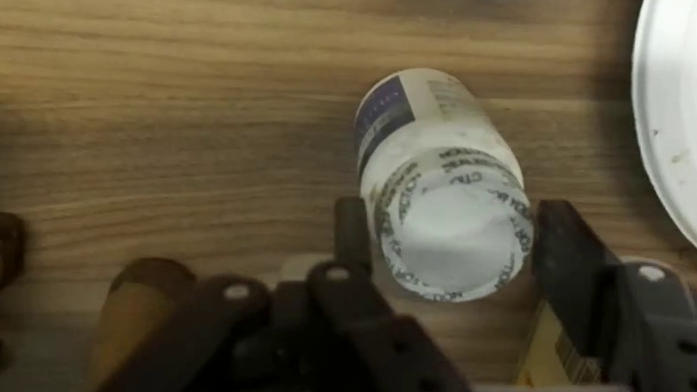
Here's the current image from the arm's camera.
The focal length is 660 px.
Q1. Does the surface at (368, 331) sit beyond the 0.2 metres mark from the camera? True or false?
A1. False.

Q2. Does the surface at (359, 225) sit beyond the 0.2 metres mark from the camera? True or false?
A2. False.

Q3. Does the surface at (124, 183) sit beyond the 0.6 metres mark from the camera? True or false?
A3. False.

